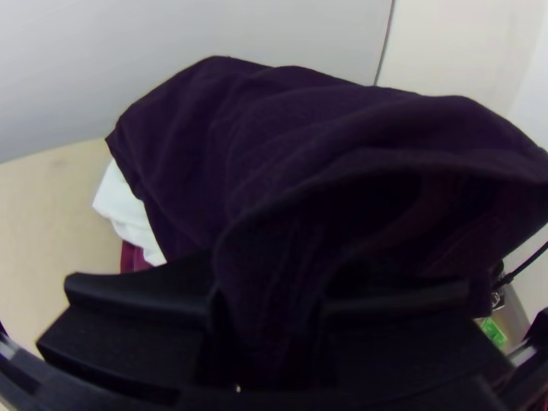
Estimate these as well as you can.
The depth of the surface at column 374, row 83 is 53.4 cm.
Looking at the surface at column 86, row 27 and the surface at column 89, row 269, what sits nearer the lens is the surface at column 89, row 269.
The range from the camera to the surface at column 463, row 92 is 63.6 cm.
The surface at column 66, row 93 has a depth from the camera of 32.7 cm.
The surface at column 320, row 64 has a depth from the camera of 46.2 cm.
The Euclidean distance from the surface at column 374, row 83 to the surface at column 86, row 27 measures 60.8 cm.
